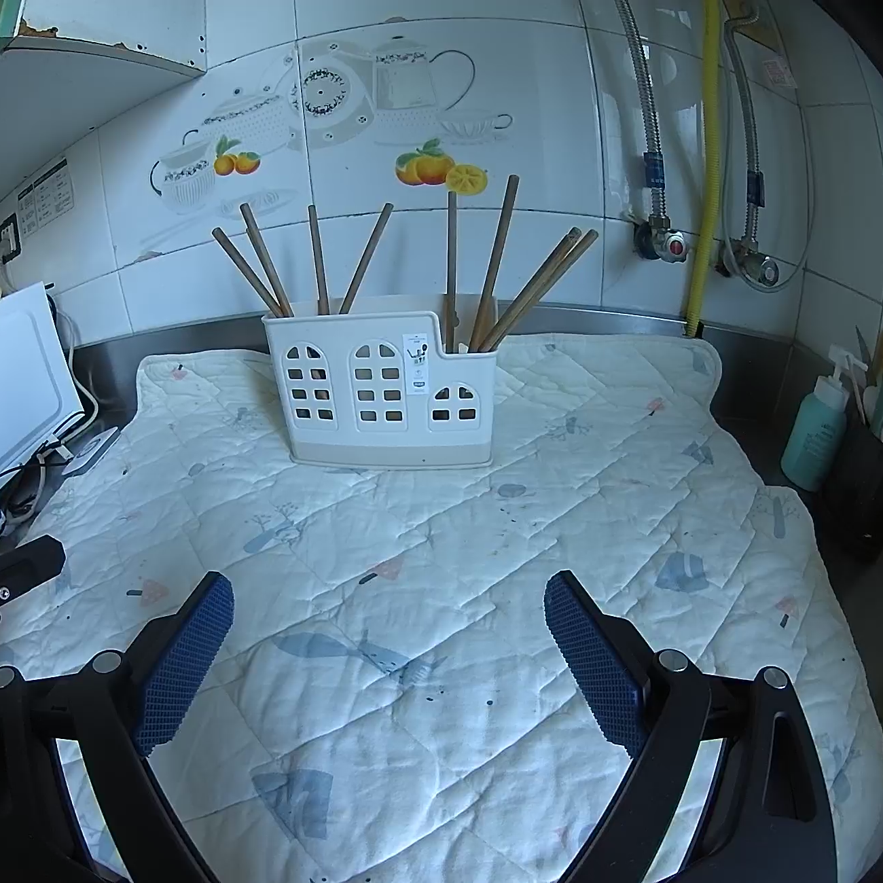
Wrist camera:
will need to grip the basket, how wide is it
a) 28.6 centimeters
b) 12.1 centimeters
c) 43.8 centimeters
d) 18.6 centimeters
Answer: d) 18.6 centimeters
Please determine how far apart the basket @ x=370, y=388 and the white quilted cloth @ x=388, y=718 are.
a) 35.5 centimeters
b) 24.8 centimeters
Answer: b) 24.8 centimeters
